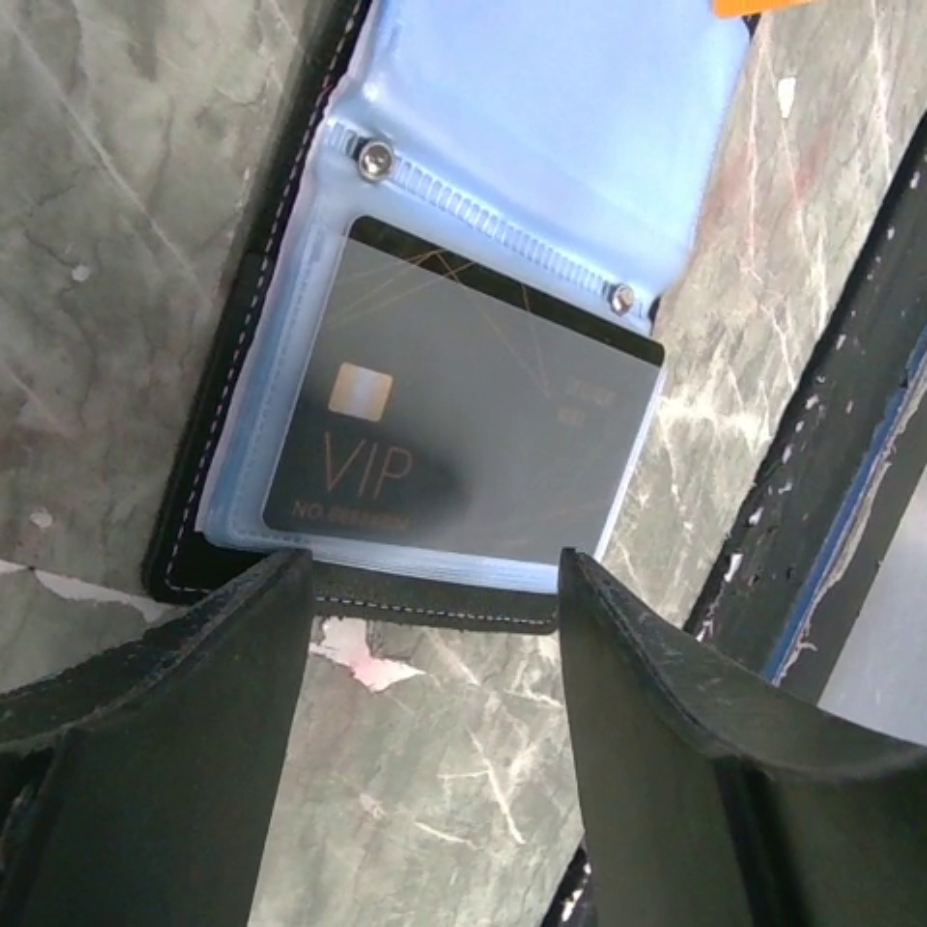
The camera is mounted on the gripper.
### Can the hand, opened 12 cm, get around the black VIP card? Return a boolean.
True

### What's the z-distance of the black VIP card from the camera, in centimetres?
Roughly 16.2 cm.

